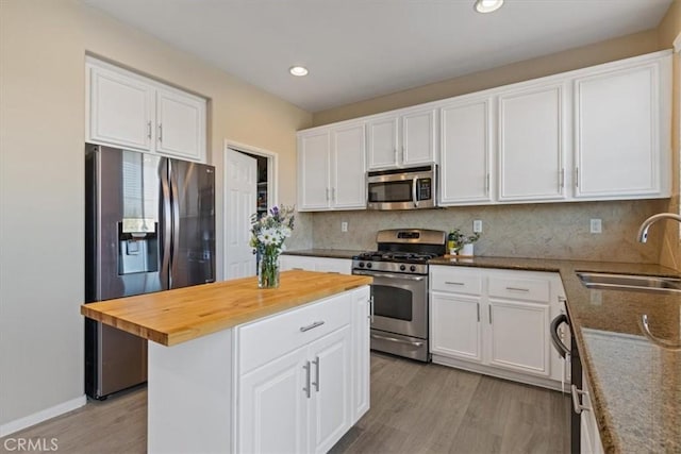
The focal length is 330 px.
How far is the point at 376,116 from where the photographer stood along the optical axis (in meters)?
3.60

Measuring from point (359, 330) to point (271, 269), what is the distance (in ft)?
2.07

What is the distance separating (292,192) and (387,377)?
8.01 ft

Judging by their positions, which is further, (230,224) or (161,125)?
(230,224)

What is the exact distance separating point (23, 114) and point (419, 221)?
3.32 m

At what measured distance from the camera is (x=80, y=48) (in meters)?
2.29

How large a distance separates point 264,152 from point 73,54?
72.3 inches

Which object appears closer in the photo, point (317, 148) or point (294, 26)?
point (294, 26)

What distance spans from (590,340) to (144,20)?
3256 millimetres

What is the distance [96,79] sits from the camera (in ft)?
8.01

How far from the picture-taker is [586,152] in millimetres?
2564

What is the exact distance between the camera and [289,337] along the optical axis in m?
1.43

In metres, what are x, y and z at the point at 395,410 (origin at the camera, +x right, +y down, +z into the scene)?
(0.36, 1.22, 2.20)

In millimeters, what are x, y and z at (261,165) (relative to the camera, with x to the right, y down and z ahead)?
(-1037, -808, 4367)

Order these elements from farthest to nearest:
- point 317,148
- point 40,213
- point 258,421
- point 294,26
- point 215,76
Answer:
point 317,148, point 215,76, point 294,26, point 40,213, point 258,421

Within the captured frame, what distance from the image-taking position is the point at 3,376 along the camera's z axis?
77.1 inches

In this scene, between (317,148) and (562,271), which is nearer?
(562,271)

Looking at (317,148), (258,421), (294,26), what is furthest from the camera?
(317,148)

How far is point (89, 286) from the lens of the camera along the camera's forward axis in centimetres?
234

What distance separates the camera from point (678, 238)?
219 centimetres

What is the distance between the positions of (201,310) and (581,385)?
4.34 ft

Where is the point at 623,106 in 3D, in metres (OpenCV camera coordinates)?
(2.07, -0.88, 2.45)

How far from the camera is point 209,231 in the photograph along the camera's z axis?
118 inches
